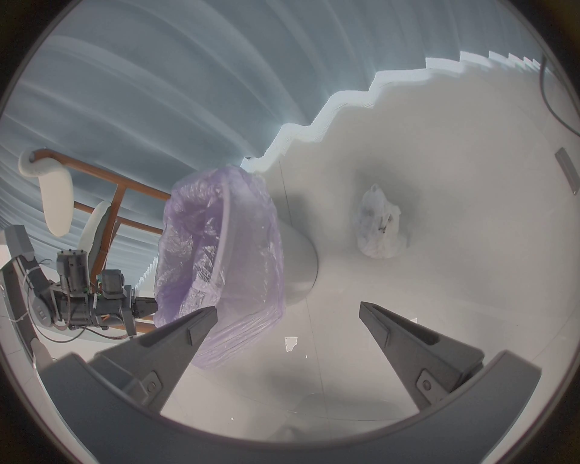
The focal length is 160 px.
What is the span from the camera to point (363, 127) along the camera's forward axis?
0.354m

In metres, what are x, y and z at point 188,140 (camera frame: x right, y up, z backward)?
(-0.335, 0.305, -0.420)

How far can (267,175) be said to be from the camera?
1.740 feet

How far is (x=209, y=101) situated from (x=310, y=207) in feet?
1.306

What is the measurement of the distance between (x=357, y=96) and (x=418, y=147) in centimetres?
30.2

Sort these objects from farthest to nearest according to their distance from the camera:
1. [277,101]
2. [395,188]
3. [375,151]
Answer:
[277,101] → [375,151] → [395,188]

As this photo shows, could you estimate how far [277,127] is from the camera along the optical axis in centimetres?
49.8

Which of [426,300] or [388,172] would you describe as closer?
[426,300]

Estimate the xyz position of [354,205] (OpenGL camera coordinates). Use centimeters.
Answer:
(13.8, 5.6, -31.4)

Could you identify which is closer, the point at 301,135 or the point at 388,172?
the point at 388,172

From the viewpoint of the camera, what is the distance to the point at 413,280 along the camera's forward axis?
210 mm

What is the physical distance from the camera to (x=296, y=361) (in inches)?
10.82

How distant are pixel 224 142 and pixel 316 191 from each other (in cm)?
39.6

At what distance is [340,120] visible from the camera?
40.7cm

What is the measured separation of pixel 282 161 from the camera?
503 mm

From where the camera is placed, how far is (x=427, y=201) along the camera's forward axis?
8.95 inches

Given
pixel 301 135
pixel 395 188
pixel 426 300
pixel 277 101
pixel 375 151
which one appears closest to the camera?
pixel 426 300

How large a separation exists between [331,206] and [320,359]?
323mm

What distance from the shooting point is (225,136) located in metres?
0.438

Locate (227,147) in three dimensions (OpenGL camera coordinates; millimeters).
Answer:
(-235, 323, -529)

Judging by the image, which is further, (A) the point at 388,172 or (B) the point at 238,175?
(A) the point at 388,172

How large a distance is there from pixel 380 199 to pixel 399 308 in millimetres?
180

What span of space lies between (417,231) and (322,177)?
0.830 ft
